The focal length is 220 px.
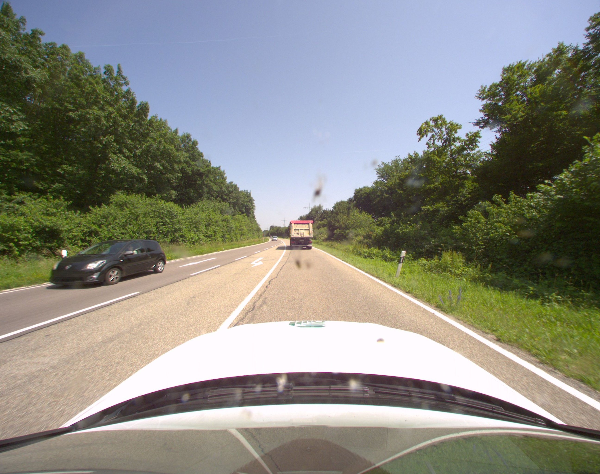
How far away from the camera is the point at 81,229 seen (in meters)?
14.0

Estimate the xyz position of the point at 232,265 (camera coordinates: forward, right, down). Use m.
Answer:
(12.13, -3.88, 1.57)

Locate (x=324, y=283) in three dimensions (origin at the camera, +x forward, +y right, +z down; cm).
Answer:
(728, 65, 153)

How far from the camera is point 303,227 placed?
83.2 ft

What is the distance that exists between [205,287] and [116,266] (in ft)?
12.3

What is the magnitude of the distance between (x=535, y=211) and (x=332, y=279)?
7.76 metres

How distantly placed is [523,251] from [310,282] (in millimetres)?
7822

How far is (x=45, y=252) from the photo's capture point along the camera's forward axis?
40.8ft

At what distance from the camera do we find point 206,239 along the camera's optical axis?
3056 centimetres

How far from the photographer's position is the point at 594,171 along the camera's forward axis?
18.8 feet

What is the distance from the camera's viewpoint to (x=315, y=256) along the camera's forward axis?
1769 centimetres

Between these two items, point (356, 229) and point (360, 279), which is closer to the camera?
point (360, 279)

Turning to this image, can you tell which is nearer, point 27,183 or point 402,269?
point 402,269

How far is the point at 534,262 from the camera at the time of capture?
7.75 metres

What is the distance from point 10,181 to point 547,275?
37184mm

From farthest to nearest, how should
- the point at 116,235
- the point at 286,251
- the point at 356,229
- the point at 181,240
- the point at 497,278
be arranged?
the point at 356,229
the point at 181,240
the point at 286,251
the point at 116,235
the point at 497,278

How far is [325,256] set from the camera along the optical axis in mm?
17120

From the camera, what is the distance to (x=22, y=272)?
8183 mm

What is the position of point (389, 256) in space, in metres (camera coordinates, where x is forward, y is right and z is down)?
(15.17, 5.75, 1.37)

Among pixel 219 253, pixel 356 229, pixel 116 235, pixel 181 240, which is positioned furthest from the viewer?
pixel 356 229

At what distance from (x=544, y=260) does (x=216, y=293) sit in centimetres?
1041

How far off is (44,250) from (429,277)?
61.4ft

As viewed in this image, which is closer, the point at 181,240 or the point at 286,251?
the point at 286,251
